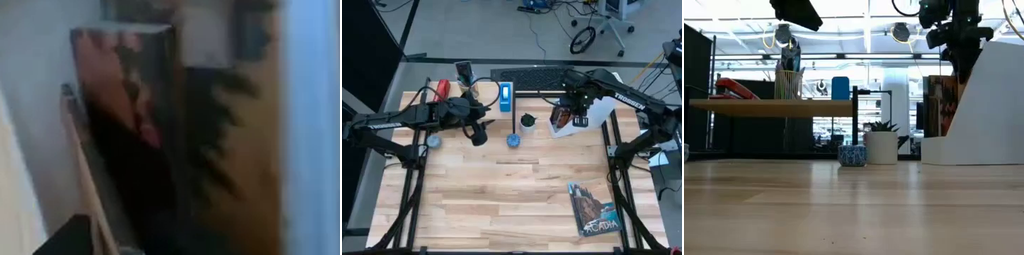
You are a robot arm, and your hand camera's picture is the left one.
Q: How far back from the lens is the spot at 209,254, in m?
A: ~0.083 m
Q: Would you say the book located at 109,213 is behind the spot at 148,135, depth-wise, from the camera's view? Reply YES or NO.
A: NO
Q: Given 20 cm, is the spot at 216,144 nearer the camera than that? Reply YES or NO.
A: YES
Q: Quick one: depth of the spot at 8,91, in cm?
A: ~25.7 cm
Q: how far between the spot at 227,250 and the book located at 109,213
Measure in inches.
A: ~1.4 in
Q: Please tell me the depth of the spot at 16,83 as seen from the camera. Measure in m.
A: ~0.256 m
